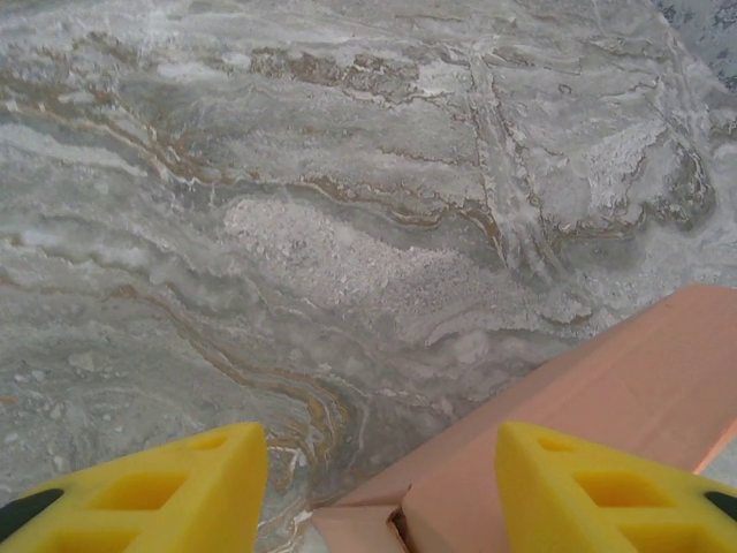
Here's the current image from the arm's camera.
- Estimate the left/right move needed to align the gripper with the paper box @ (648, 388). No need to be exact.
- right: 3 inches
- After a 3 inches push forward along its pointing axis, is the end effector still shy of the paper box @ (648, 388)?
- no
